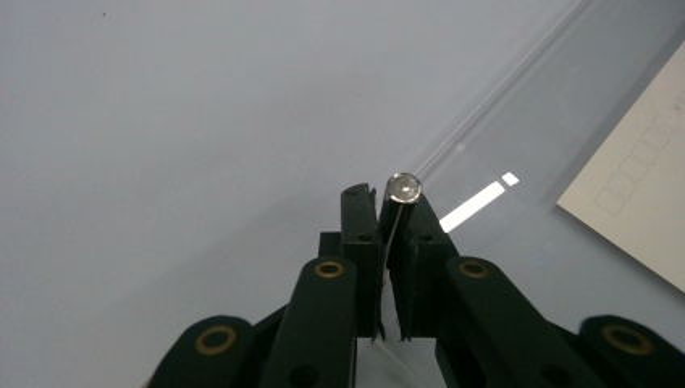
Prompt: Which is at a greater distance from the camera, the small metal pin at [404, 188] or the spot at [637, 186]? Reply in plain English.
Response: The spot at [637, 186] is deeper.

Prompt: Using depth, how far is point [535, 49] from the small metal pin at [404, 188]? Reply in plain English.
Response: The distance is about 14.7 cm.

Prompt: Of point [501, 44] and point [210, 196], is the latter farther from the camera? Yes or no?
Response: no

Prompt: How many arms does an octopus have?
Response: An octopus has eight arms.

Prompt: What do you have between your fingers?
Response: A small shiny metal piece.

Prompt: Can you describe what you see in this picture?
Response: Black gripper fingers hold a small shiny metal piece above a pale grey surface, with a clear sheet and a cream card with printed boxes to the right.

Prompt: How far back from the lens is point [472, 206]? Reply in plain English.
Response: Estimated at 13.7 cm.

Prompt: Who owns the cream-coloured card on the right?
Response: Can't tell from the photo.

